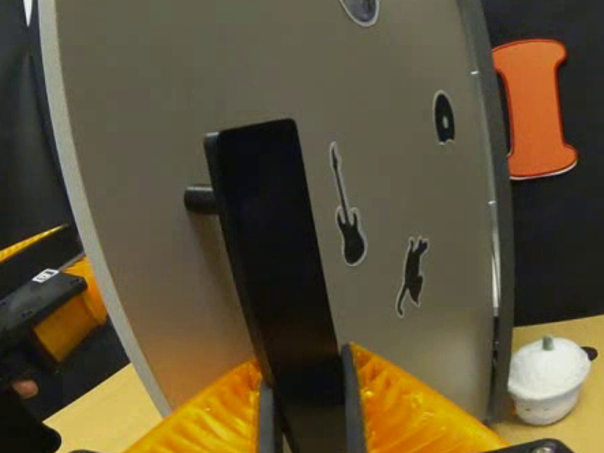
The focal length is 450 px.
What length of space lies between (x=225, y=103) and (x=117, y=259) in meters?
0.062

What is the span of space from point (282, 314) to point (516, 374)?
1.409 feet

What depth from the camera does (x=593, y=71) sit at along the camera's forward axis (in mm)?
484

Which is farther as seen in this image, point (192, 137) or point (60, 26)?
point (192, 137)

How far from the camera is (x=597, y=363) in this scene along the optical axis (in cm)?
53.5

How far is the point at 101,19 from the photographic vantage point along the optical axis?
94 mm

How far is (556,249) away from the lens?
1.978 feet

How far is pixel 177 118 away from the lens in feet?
0.377

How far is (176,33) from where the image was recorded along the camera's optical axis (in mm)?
112

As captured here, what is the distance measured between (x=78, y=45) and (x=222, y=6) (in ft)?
0.182

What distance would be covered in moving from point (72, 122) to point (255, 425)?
9.6cm

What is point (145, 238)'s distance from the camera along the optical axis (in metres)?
0.111

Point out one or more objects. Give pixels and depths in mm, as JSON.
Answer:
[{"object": "small white lidded pot", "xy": [550, 378], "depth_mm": 410}, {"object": "door", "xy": [194, 62], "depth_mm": 118}]

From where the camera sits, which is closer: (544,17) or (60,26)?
(60,26)

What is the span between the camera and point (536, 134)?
55.0 centimetres

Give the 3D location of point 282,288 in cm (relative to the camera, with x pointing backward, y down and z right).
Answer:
(-12.2, 2.0, -0.5)

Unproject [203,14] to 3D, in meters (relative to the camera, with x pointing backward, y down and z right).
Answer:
(-0.119, -0.074, -0.031)
